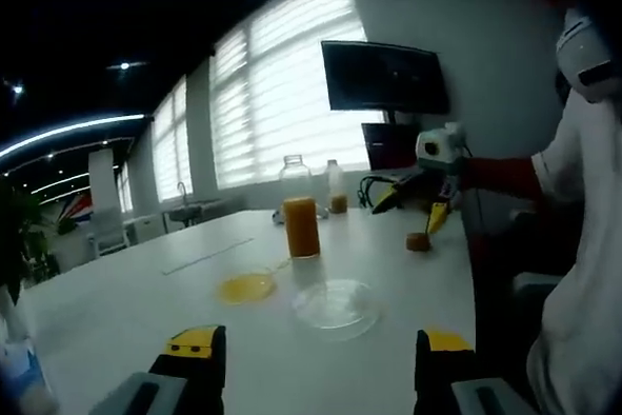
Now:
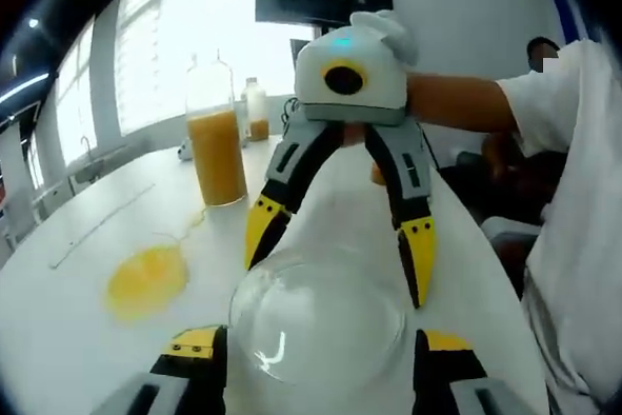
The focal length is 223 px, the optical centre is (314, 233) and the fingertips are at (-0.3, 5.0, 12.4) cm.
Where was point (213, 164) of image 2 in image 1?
[298, 232]
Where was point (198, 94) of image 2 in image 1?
[289, 184]
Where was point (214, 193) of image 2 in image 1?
[297, 249]
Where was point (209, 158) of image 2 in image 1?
[297, 228]
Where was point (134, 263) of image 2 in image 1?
[237, 280]
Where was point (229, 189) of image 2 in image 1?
[308, 248]
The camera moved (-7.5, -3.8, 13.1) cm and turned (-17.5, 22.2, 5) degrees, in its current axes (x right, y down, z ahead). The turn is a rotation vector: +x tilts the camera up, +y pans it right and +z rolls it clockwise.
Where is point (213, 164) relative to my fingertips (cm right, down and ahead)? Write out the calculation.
Match in image 1: (298, 232)
Lens distortion: too large to triangulate
Depth by eye ≈ 24.4 cm
Right of the camera ≈ -12.4 cm
Down from the camera ≈ -8.5 cm
Offset = (right, down, depth) − fingertips = (-12.4, -8.5, 24.4) − (-0.3, 5.0, 12.4) = (-12.1, -13.5, 12.0) cm
If I closed now, would that point be between the fingertips? no
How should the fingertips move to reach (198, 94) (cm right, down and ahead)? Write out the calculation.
Match in image 1: (289, 184)
Lens distortion: too large to triangulate
Depth by eye ≈ 19.5 cm
Right of the camera ≈ -13.5 cm
Down from the camera ≈ -16.2 cm
Offset = (right, down, depth) − fingertips = (-13.5, -16.2, 19.5) − (-0.3, 5.0, 12.4) = (-13.2, -21.2, 7.1) cm
If I closed now, would that point be between the fingertips? no
